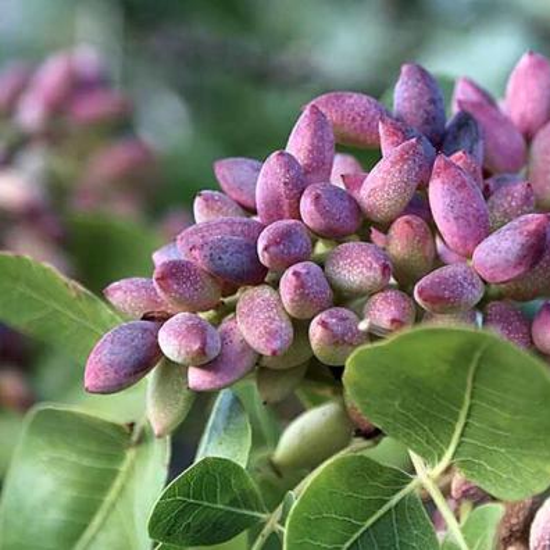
The estimated depth of the purple pistachio nut at pixel x=457, y=207 from the camera is 16 inches.
The length of the purple pistachio nut at pixel x=457, y=207 is about 1 inch.
